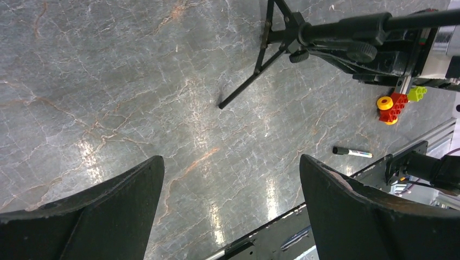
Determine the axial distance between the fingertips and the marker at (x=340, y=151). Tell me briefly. About 17 cm.
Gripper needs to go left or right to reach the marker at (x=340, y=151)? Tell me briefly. Right for the marker at (x=340, y=151).
